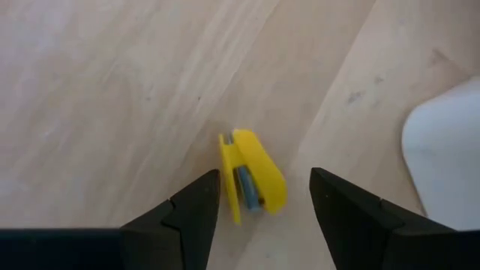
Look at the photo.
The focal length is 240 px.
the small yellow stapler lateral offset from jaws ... left 0.6 cm
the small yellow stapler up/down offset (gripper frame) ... up 0.2 cm
